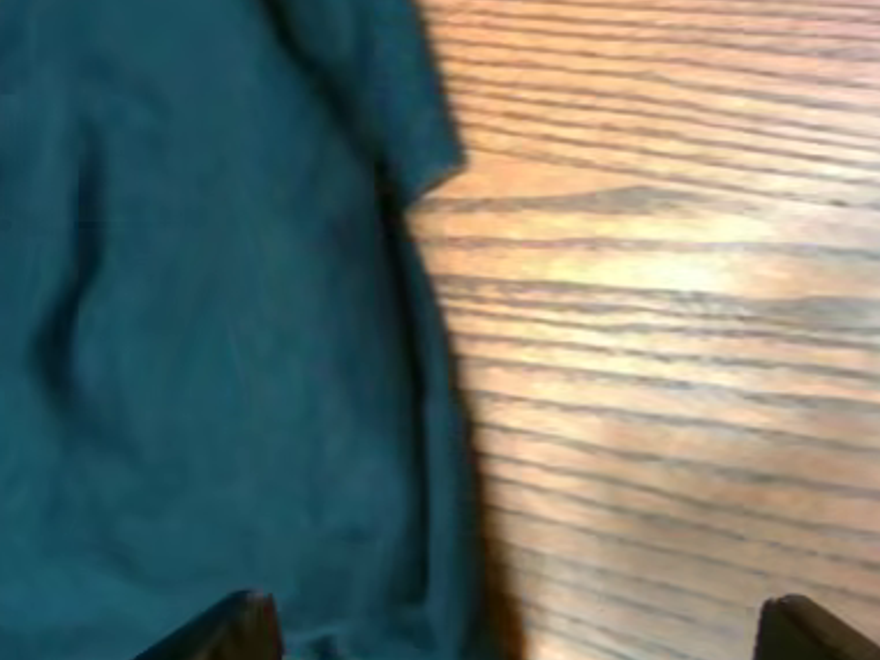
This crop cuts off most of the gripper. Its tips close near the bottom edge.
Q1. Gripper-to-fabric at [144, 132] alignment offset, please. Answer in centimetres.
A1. left 10.8, then up 4.1

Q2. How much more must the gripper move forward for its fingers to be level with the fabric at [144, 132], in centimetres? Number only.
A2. 15.0

